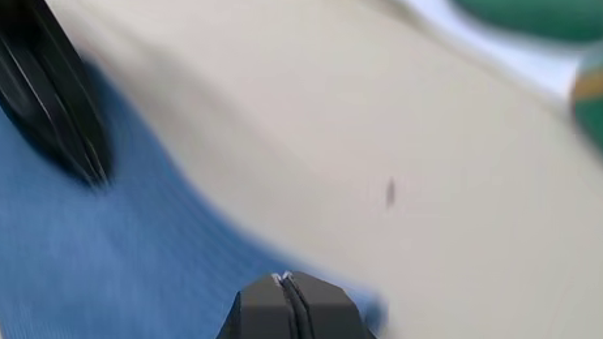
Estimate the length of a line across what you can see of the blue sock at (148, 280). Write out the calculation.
True size ≈ 8.3 cm
Edges: (0, 325), (261, 247)
Size in the image = √((261 - 0)² + (325 - 247)²) = 272 px
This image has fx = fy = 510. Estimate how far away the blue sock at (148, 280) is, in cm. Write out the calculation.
Depth = focal length × true size / size in the image = 510 × 8.3 / 272 = 15.6 cm
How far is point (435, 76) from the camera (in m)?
0.229
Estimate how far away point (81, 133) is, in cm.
18.3
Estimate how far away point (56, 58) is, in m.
0.187
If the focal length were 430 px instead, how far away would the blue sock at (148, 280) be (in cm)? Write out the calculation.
Depth = focal length × true size / size in the image = 430 × 8.3 / 272 = 13.1 cm
